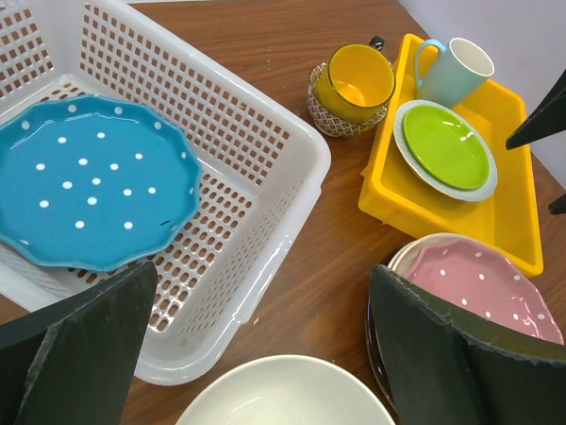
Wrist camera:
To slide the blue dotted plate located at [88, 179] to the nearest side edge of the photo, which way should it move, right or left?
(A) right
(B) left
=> (B) left
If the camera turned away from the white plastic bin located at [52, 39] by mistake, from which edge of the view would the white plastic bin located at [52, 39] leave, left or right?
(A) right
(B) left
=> (B) left
